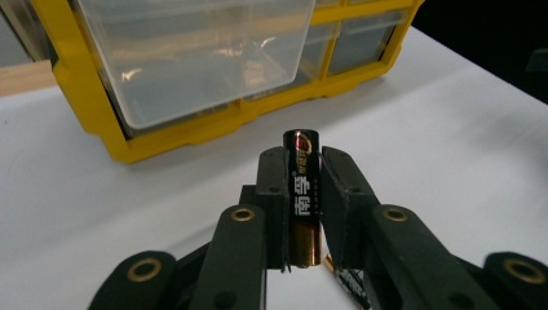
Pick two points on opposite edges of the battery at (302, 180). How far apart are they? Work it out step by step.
Physical size ≈ 4.5 cm
Opposite edges: (300, 129), (307, 266)
Size in the image = √((307 − 300)² + (266 − 129)²) = 137 px
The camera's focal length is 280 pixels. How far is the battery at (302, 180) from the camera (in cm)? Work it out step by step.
Distance from the camera = focal length × physical size / size in the image = 280 × 4.5 / 137 = 9.2 cm
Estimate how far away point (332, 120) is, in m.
0.359
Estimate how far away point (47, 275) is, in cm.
21.0
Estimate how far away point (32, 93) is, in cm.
32.1
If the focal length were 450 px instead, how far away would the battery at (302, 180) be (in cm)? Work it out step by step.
Distance from the camera = focal length × physical size / size in the image = 450 × 4.5 / 137 = 14.8 cm
